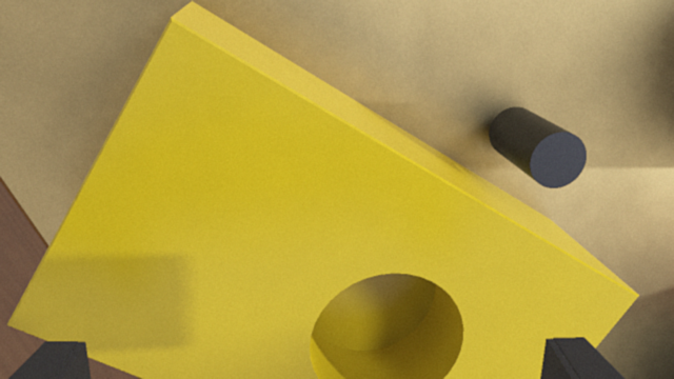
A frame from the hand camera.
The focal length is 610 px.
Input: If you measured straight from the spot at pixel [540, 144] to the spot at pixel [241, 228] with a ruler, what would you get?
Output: 3.3 in
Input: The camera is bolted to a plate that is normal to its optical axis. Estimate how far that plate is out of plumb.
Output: 68°
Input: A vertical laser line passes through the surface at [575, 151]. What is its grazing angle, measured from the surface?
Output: 90°
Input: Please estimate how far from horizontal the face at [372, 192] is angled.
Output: 0°
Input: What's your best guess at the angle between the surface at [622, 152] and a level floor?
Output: 0°
